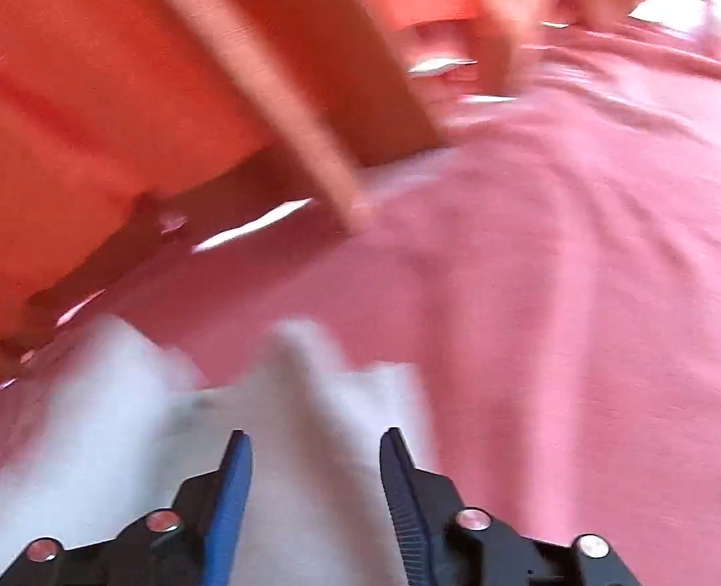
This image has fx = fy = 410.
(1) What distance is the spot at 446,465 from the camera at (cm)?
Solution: 16.8 centimeters.
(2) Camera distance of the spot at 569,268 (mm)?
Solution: 214 millimeters.
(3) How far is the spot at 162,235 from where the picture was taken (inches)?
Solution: 18.9 inches.
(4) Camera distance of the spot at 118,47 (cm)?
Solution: 27.4 centimeters.
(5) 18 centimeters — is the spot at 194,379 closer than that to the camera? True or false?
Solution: False.
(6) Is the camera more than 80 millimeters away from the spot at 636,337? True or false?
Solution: True.
